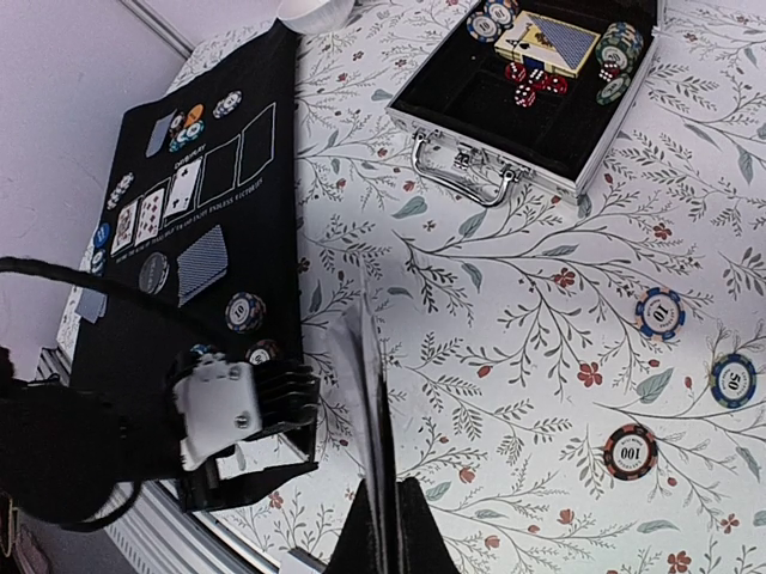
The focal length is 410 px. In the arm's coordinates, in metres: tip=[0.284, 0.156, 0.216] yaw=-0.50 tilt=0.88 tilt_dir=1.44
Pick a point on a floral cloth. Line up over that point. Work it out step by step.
Floral cloth: pixel (520, 361)
Spot straight below the gripper: (505, 447)
Error right in the picture ~ 0.016 m
Error up in the picture ~ 0.062 m
Picture right, in the arm's axes = (cos(yaw), sin(yaw)) = (cos(-0.50), sin(-0.50)) = (0.878, -0.479)
Picture up, in the arm's axes = (-sin(yaw), cos(yaw)) = (0.479, 0.878)
Move = error right * picture right + error up * picture up = 0.016 * (0.878, -0.479) + 0.062 * (0.479, 0.878) = (0.044, 0.047) m
New position = tip + move = (0.284, 0.156) + (0.044, 0.047) = (0.328, 0.203) m
Length of the move = sqrt(0.044**2 + 0.047**2) = 0.064 m
Lined up before the move (within 0.02 m)? 0.064 >= 0.02, so no
